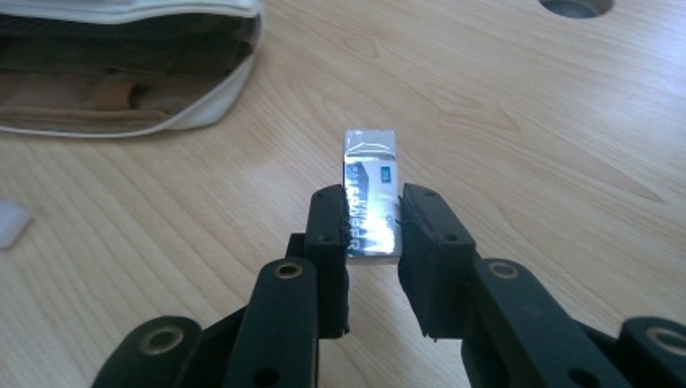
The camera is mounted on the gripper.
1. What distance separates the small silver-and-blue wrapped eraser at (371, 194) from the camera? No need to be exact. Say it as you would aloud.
nine centimetres
